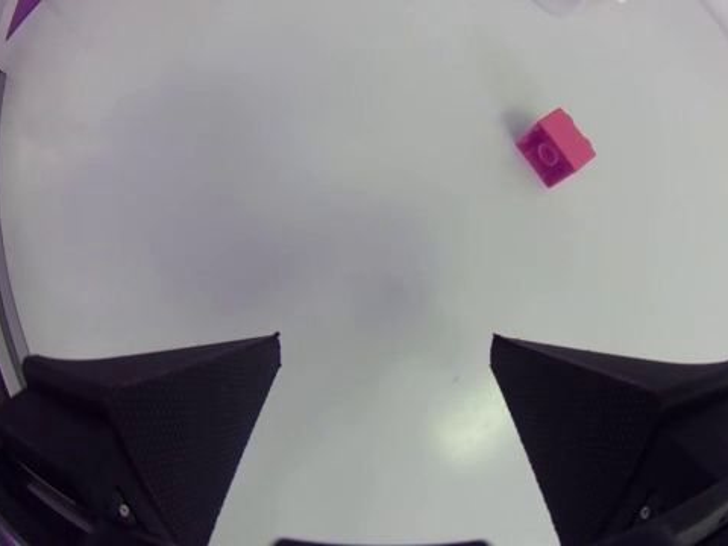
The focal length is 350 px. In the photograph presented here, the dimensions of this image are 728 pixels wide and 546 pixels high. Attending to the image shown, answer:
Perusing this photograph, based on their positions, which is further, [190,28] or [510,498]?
[190,28]

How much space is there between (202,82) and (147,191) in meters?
0.08

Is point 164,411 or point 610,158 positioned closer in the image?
point 164,411

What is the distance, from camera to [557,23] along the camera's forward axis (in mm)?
176

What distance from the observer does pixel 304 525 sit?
0.16m

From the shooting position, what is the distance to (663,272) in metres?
0.16

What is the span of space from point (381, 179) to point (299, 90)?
7.4cm

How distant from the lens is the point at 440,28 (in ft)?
0.58

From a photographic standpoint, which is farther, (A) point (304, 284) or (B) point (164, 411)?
(A) point (304, 284)

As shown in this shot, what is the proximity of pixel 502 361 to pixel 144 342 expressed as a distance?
188 millimetres

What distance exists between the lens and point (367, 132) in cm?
17.4

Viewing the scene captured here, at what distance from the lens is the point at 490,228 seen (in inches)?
6.67

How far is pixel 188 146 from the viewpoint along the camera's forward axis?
177 mm

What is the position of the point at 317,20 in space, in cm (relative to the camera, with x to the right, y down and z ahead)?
(-3.4, -16.4, 18.0)

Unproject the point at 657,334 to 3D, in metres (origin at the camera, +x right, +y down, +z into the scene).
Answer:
(0.189, 0.044, 0.162)

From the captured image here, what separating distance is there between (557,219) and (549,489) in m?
0.15

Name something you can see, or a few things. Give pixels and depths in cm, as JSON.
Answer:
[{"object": "red brick", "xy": [555, 147], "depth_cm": 14.7}]

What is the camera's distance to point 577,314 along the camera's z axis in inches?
6.50
